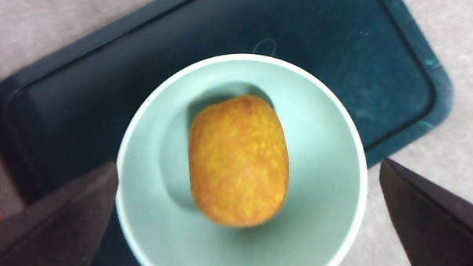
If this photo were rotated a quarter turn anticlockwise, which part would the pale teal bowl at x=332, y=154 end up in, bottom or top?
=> top
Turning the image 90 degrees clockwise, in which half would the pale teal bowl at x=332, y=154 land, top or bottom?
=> bottom
